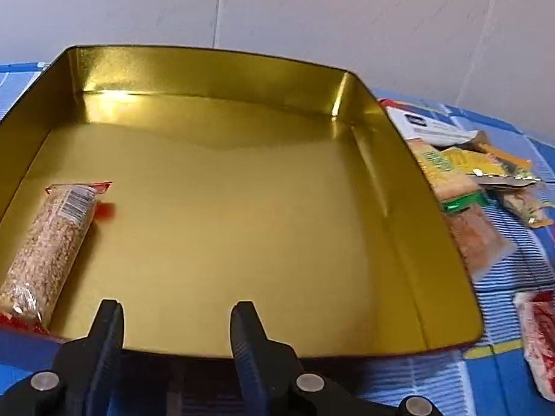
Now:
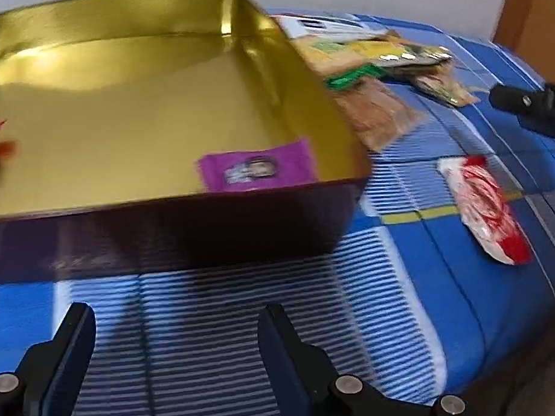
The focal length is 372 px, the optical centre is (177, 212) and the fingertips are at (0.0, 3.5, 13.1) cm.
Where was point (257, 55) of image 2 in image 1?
[367, 152]
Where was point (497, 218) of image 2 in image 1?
[554, 358]
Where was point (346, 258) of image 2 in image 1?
[431, 391]
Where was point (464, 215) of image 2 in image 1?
[527, 350]
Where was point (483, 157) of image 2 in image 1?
[550, 291]
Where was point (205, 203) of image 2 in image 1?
[322, 358]
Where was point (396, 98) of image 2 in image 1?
[490, 224]
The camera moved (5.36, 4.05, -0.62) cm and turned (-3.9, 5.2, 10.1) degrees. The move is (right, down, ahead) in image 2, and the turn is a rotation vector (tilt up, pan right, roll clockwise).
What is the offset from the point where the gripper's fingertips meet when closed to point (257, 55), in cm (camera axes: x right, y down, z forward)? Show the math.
Same point in image 1: (367, 152)
Lens distortion: too large to triangulate
Estimated depth ≈ 29.3 cm
Right of the camera ≈ 6.8 cm
Down from the camera ≈ -13.4 cm
From the fingertips = (right, down, depth) - fingertips = (6.8, -13.4, 29.3) - (0.0, 3.5, 13.1) = (6.8, -16.9, 16.2) cm
Between the fingers? no
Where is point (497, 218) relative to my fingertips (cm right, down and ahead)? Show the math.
Same point in image 1: (554, 358)
Lens distortion: too large to triangulate
Estimated depth ≈ 17.7 cm
Right of the camera ≈ 21.1 cm
Down from the camera ≈ 0.4 cm
From the fingertips = (right, down, depth) - fingertips = (21.1, 0.4, 17.7) - (0.0, 3.5, 13.1) = (21.1, -3.1, 4.6) cm
Between the fingers? no
